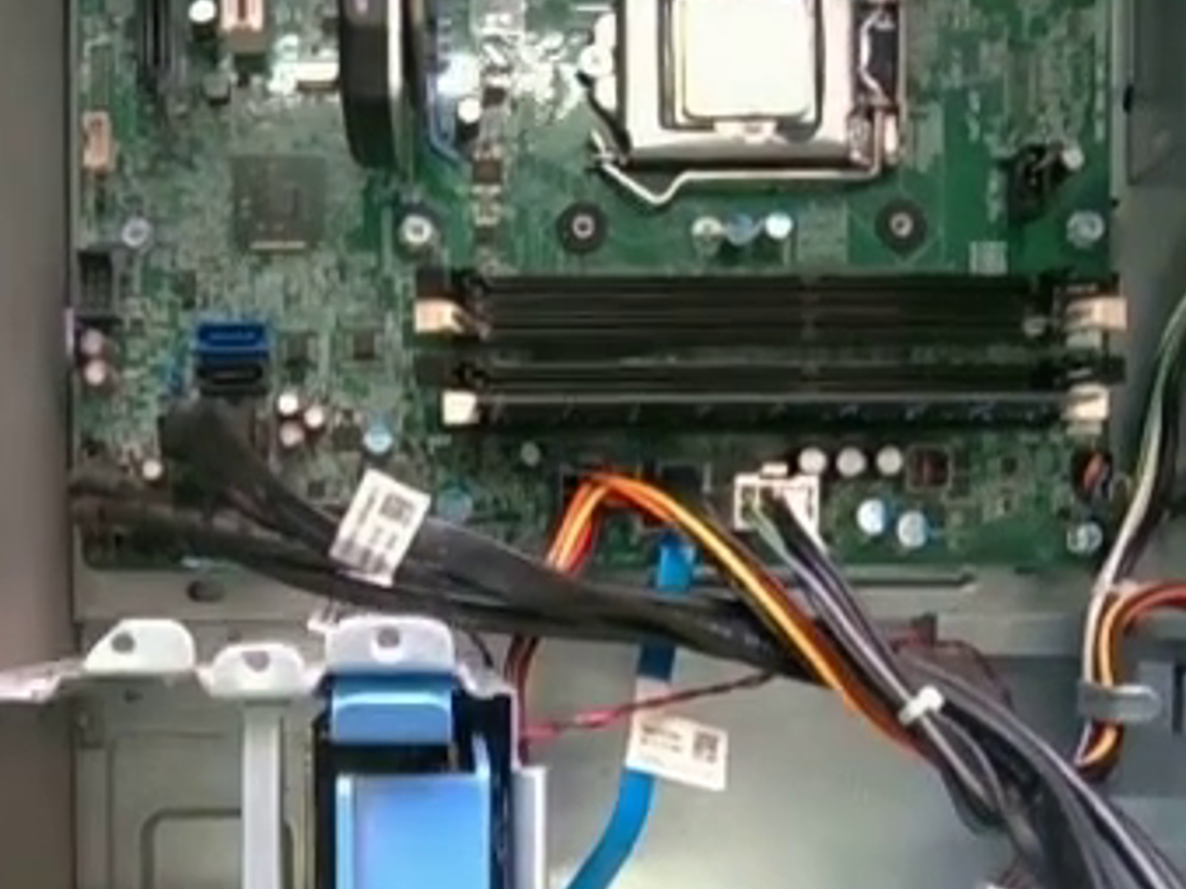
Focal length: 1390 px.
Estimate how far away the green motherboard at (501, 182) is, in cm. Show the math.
Physical size ≈ 24.3 cm
Edge pixels: (78, 182), (1114, 182)
Size in pixels = 1114 - 78 = 1036 px
Distance = focal length · physical size / size in pixels = 1390 · 24.3 / 1036 = 32.6 cm
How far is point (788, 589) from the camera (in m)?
0.28
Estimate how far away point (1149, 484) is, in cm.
31.8
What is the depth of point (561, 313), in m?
0.32
